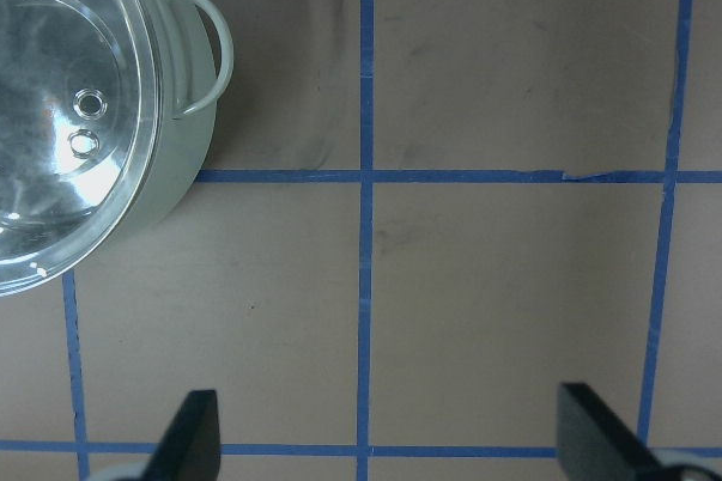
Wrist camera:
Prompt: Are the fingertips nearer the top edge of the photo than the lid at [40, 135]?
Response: no

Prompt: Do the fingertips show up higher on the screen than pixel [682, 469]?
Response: yes

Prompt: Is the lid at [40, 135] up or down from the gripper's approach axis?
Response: up

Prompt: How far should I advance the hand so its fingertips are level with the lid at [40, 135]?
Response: approximately 19.7 cm

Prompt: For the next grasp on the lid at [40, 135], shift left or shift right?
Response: left

